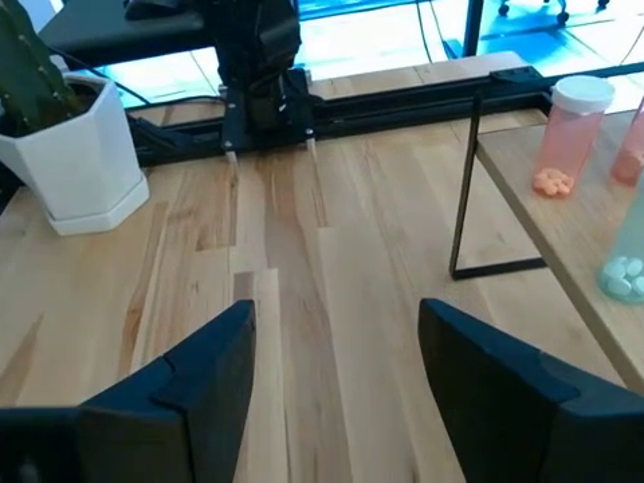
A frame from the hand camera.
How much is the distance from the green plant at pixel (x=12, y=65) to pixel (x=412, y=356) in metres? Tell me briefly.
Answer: They're about 0.435 meters apart.
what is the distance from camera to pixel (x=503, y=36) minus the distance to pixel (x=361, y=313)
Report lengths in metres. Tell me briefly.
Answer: Roughly 2.492 meters.
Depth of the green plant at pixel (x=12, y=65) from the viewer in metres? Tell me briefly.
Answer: Somewhere near 0.377 meters.
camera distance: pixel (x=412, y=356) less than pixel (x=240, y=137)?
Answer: yes
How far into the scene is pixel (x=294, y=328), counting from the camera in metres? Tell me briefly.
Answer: Looks like 0.380 meters.
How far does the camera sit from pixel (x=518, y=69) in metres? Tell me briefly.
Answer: I'd estimate 0.634 meters.
